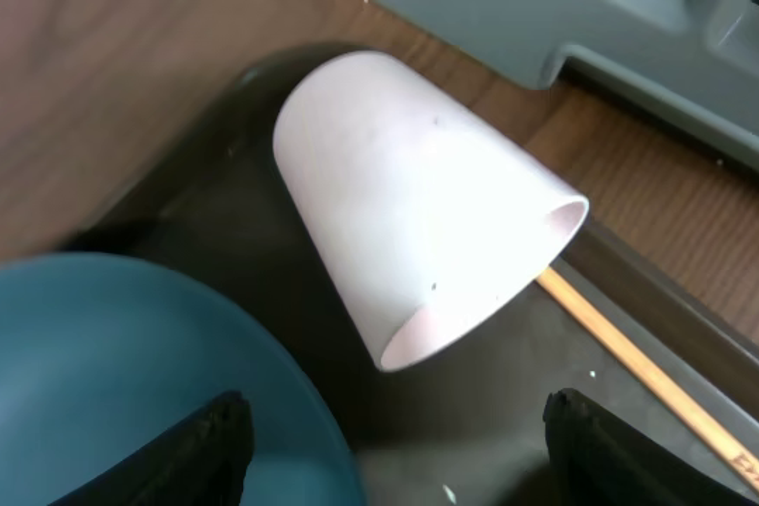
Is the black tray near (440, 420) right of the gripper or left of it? Right.
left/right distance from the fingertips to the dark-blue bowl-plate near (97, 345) Left by 108mm.
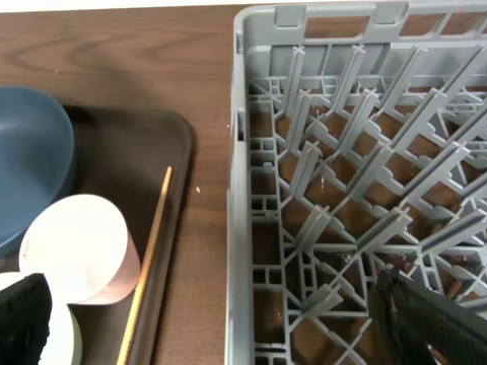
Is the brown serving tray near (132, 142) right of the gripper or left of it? Left.
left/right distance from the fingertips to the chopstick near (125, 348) Left by 65mm.
